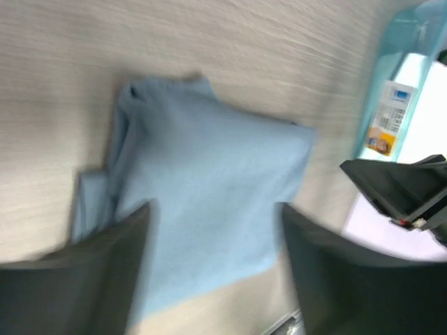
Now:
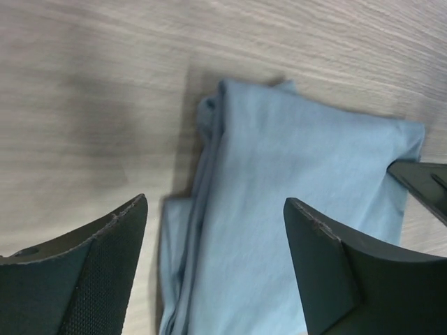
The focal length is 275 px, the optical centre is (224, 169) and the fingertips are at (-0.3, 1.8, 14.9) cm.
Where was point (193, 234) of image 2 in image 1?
[108, 207]
